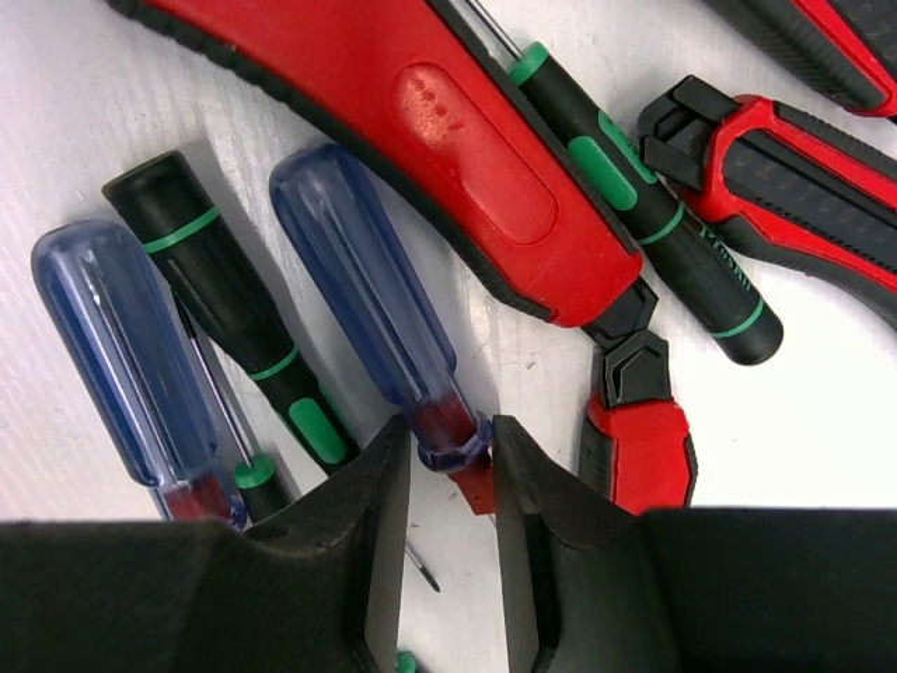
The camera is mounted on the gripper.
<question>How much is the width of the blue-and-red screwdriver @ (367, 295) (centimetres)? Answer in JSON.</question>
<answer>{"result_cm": 2.0}</answer>
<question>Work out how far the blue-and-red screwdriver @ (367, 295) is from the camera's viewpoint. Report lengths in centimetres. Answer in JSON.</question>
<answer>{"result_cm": 11.8}</answer>
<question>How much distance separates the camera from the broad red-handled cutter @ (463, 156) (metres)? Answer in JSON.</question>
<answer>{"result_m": 0.105}</answer>
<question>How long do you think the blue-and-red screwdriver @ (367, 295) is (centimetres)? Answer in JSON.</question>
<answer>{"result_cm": 8.4}</answer>
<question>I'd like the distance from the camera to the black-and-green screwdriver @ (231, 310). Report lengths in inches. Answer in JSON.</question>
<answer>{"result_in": 4.5}</answer>
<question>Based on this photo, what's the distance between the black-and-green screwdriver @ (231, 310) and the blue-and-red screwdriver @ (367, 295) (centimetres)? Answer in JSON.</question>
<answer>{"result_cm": 2.8}</answer>
